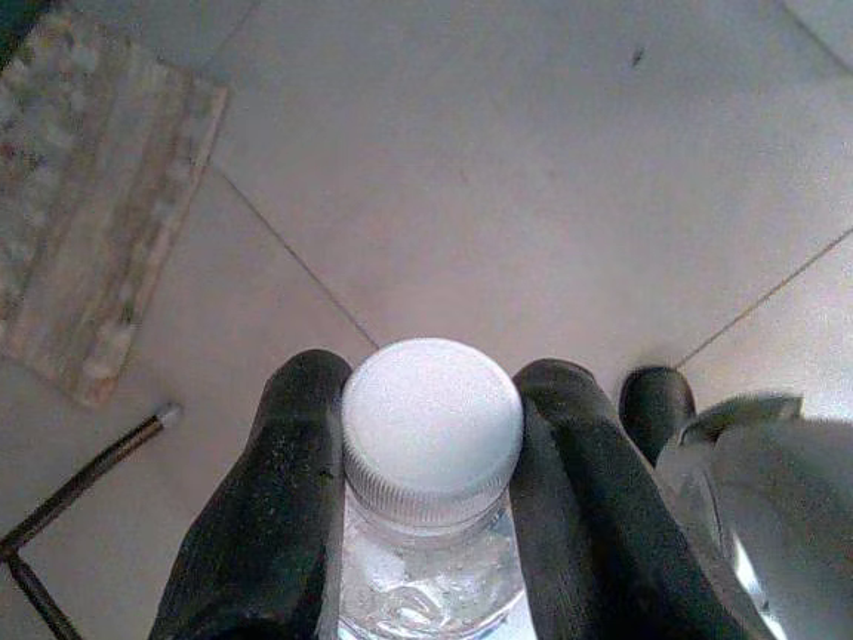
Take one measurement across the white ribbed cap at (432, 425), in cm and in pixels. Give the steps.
Real span ≈ 2.8 cm
Opposite edges: (432, 340), (432, 526)
Span in pixels = 526 − 340 = 186 px
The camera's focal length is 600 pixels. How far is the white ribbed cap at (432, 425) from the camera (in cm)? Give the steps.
Distance = focal length × real span ÷ span in pixels = 600 × 2.8 ÷ 186 = 9.0 cm
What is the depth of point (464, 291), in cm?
64.0
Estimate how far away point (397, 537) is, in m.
0.090
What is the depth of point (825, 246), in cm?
55.7
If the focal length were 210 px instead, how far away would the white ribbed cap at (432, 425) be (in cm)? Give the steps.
Distance = focal length × real span ÷ span in pixels = 210 × 2.8 ÷ 186 = 3.2 cm
